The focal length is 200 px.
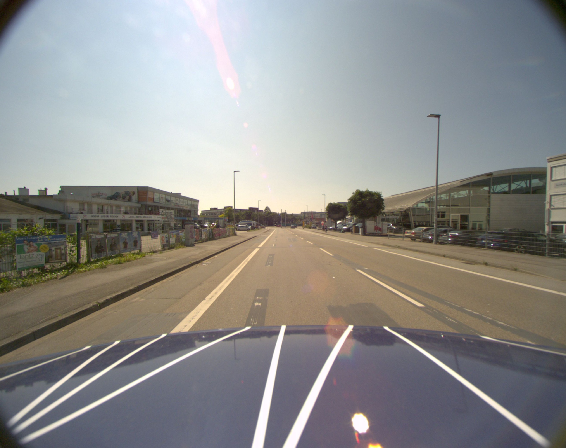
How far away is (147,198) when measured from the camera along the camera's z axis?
4691 cm

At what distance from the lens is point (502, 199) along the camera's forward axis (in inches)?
1190

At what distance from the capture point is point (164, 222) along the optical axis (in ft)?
158

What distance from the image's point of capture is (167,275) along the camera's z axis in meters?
6.49

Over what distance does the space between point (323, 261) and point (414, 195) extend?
111ft

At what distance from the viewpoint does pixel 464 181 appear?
95.9 feet

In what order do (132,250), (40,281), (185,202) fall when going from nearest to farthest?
(40,281) → (132,250) → (185,202)

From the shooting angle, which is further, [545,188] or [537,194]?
[537,194]

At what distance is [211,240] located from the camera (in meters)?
18.7

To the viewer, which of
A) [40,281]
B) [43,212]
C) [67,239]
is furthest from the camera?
[43,212]

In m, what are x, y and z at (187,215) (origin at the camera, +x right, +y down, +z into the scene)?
(-34.45, -3.75, 70.73)

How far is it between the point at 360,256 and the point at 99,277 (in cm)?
1075

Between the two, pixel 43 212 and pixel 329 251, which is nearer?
pixel 329 251

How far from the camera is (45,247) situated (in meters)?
5.57

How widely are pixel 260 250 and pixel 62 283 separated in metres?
9.19

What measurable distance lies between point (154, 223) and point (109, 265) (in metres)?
36.2

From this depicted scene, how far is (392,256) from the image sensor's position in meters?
10.9

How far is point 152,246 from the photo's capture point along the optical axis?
10.4 m

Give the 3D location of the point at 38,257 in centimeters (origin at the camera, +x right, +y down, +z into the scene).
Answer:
(-666, 85, 540)

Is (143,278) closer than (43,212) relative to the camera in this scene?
Yes

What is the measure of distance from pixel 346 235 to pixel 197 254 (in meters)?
23.1

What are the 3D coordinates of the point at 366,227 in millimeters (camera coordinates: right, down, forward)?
(12577, 250, 30525)

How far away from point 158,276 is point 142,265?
6.51ft
